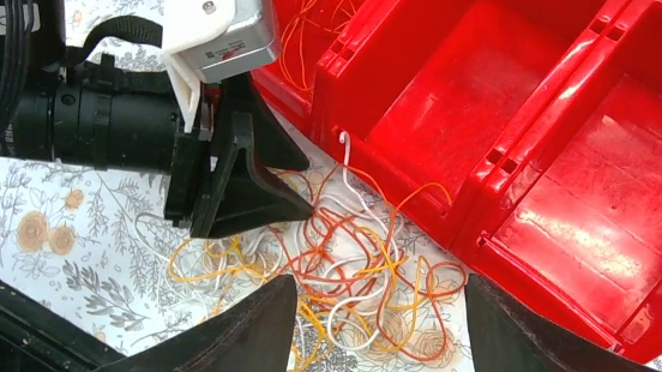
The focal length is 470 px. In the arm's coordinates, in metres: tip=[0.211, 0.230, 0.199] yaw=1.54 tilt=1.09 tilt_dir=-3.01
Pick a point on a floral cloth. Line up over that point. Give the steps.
Floral cloth: pixel (86, 243)
Where the gripper would land: (462, 305)
Offset right in the image: about -0.337 m
Offset up in the image: about 0.057 m
Image right, in the arm's axes = (cos(yaw), sin(yaw)) = (cos(1.54), sin(1.54)) = (0.031, 1.000)
Image up, in the arm's axes = (-sin(yaw), cos(yaw)) = (-1.000, 0.031)
Move = offset right * image right + offset up * image up = -0.337 * (0.031, 1.000) + 0.057 * (-1.000, 0.031) = (-0.067, -0.335) m
New position = tip + move = (0.211, 0.230) + (-0.067, -0.335) = (0.144, -0.105) m
Distance to move = sqrt((-0.067)^2 + (-0.335)^2) = 0.342 m
Lined up to begin with (within 0.02 m)? 0.342 >= 0.02, so no
